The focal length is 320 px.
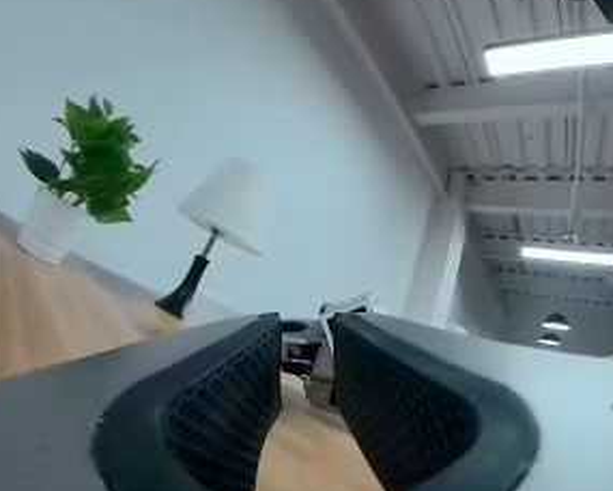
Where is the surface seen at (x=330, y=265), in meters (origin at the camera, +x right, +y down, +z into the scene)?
(0.156, 0.138, 2.217)

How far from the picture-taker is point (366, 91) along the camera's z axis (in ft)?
6.921

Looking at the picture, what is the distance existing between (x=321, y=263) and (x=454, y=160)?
212.5 cm

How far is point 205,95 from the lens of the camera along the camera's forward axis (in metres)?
1.289

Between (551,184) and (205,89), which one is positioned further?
(551,184)

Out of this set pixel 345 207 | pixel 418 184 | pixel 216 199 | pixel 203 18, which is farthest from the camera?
pixel 418 184

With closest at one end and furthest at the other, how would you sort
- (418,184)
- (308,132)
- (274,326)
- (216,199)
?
(274,326) < (216,199) < (308,132) < (418,184)

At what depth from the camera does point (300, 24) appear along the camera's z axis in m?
1.550

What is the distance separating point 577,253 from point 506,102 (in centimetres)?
261.3

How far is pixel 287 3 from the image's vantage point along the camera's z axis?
144.6 centimetres

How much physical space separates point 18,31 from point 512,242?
501.1 cm

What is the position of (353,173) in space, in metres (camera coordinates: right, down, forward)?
(0.329, -0.484, 2.186)

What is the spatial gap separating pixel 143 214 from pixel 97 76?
0.574 m

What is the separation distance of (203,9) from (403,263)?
259.9cm

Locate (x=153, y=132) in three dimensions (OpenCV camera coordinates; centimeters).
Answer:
(-62.4, -43.0, 118.0)

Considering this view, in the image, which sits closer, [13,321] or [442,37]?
[13,321]

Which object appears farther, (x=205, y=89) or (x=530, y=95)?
(x=530, y=95)

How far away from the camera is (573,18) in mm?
1398

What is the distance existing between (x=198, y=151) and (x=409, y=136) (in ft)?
6.217

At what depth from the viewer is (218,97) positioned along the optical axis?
1.337m

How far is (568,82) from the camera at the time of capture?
70.47 inches

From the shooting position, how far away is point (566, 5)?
1.342m

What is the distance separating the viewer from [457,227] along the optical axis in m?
3.174
